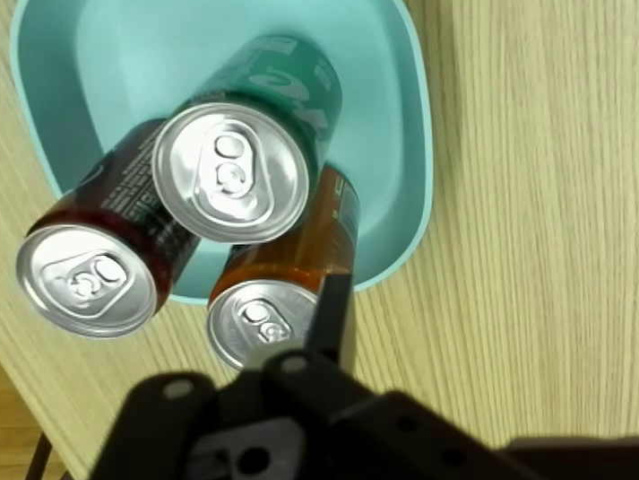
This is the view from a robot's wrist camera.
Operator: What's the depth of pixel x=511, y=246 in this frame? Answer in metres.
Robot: Around 0.351 m.
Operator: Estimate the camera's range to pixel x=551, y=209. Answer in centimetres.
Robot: Maybe 33.6 cm.
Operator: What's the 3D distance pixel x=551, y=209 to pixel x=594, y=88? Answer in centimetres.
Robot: roughly 6.7 cm
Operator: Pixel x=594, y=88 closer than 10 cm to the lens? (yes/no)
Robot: No
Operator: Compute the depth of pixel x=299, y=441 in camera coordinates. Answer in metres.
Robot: Estimated at 0.112 m.
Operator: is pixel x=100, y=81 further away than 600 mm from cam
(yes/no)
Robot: No
